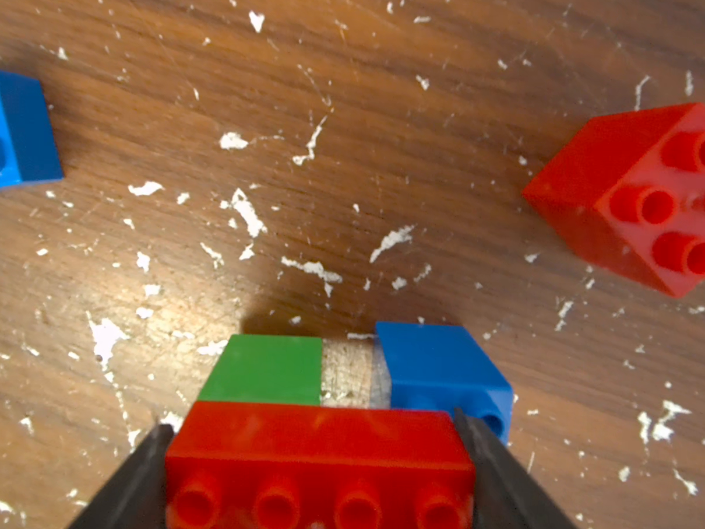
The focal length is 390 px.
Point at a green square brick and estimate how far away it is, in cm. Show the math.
Location: (268, 368)
Opposite edges: (214, 367), (320, 371)
Apparent size = √((320 − 214)² + (371 − 367)²) = 106 px
Actual size ≈ 3.0 cm
Depth = focal length × actual size / apparent size = 390 × 3.0 / 106 = 11.0 cm
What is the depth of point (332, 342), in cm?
14.0
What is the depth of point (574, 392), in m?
0.139
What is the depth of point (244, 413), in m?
0.090
